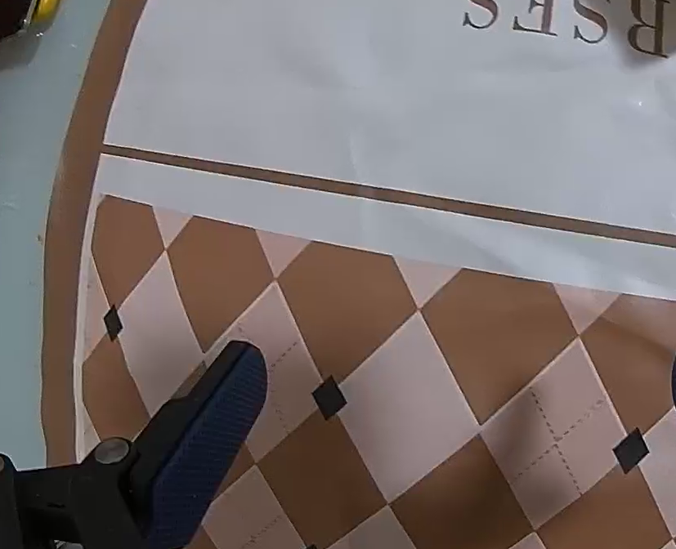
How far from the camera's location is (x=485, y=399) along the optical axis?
0.605 ft

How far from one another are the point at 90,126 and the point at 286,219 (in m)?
0.141

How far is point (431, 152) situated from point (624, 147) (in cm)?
7.7

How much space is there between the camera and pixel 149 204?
0.237 meters

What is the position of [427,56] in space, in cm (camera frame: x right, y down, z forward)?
(3.4, -8.9, 19.0)

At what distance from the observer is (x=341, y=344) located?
203 millimetres

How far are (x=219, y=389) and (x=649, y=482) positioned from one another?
0.552ft

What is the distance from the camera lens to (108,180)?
0.247 metres

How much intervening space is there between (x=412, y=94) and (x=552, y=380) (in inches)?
4.97

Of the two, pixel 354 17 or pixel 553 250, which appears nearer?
pixel 553 250

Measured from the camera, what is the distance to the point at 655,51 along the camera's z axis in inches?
6.21

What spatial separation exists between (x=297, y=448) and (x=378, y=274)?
3.33 inches

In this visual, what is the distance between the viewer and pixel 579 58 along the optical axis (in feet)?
0.553

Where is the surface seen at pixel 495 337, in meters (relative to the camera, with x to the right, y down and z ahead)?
(0.058, 0.025, 0.183)

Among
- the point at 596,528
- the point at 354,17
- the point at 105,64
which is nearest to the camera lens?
the point at 596,528

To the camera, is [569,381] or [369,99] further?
[369,99]

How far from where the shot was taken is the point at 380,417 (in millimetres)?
198

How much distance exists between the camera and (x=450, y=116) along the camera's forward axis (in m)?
0.187

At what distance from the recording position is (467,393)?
186 mm

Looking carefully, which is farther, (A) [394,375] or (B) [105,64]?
(B) [105,64]

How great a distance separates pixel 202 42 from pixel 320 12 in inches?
2.55

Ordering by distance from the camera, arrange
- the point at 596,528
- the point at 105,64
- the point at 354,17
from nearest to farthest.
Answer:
the point at 596,528 → the point at 354,17 → the point at 105,64

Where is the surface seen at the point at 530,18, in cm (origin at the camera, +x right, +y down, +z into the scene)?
(7.5, -10.5, 17.5)
